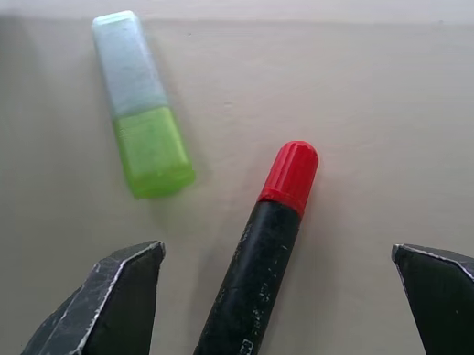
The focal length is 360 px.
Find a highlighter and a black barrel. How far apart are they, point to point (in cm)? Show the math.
Highlighter: pixel (142, 103), depth ≈ 15.4 cm
Black barrel: pixel (246, 295), depth ≈ 11.7 cm
Offset in the image plane ≈ 8.6 cm
Depth offset = 15.4 - 11.7 = 3.7 cm
Total distance = √(offset in the image plane² + depth offset²) = √(8.6² + 3.7²) = 9.4 cm
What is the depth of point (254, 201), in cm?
14.4
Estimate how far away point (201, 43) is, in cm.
18.0
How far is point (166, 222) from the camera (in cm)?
14.0
